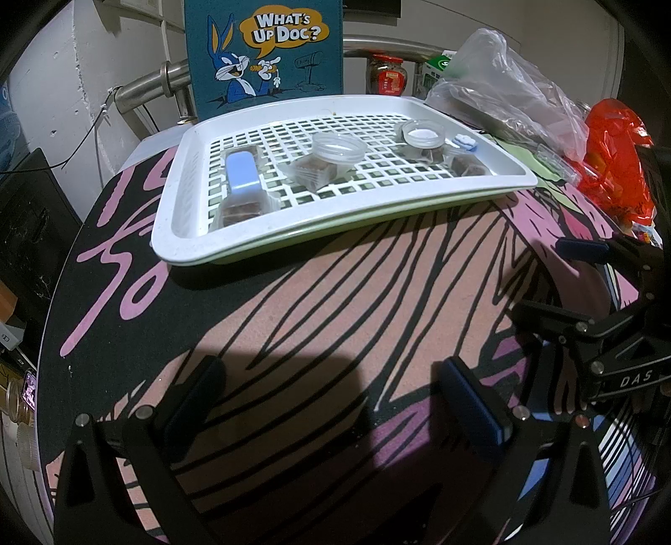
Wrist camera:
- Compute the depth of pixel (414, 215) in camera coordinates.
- Looks like 17.9 cm.
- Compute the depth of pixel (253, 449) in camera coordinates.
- Looks like 9.0 cm.
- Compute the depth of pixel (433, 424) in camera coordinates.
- Looks like 9.6 cm.
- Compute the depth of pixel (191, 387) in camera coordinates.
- Looks like 7.7 cm.
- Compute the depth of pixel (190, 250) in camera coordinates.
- Looks like 11.0 cm.
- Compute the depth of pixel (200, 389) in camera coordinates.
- Looks like 8.2 cm.
